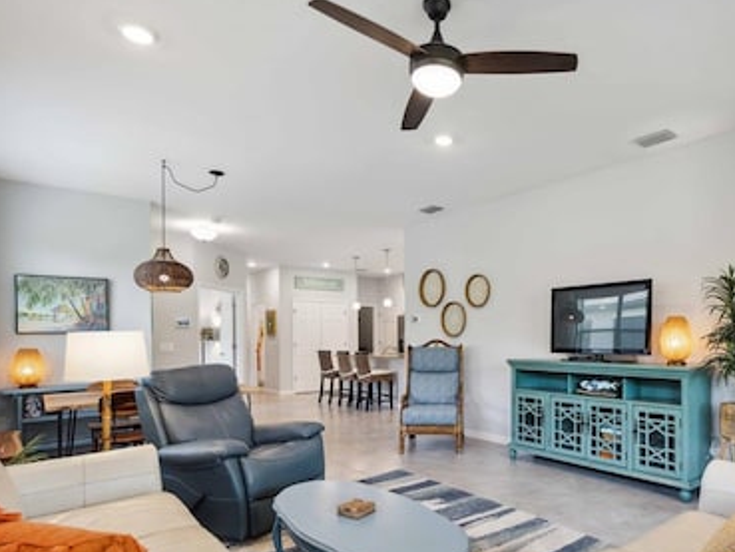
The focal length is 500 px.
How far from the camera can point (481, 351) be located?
5581 millimetres

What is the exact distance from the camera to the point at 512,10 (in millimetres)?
2415

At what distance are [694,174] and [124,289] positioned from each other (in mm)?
5668

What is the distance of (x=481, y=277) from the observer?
5697 millimetres

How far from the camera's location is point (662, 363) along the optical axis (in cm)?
373

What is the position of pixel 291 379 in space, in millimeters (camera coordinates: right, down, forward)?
(-1387, 2103, 10304)

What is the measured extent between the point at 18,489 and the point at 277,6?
230cm

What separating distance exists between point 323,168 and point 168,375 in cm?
229

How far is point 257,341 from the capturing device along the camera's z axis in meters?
11.4

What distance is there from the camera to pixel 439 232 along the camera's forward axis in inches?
252

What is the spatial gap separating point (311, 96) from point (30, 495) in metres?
2.54

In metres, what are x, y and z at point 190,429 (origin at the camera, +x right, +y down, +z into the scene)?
(-1.03, 0.95, 3.25)

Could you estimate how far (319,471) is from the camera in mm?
3116

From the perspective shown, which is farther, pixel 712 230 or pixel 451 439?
pixel 451 439

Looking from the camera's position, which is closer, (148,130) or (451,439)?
(148,130)

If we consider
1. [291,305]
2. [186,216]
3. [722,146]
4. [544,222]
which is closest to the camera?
[722,146]

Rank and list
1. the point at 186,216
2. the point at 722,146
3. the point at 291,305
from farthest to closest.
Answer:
the point at 291,305, the point at 186,216, the point at 722,146

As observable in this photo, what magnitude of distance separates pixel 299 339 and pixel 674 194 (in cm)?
790

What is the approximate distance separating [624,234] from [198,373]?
3578 millimetres

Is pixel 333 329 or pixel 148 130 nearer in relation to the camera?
pixel 148 130

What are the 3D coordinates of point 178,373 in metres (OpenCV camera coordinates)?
(-1.16, 0.65, 3.49)

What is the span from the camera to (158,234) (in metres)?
7.62

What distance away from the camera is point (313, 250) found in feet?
29.5
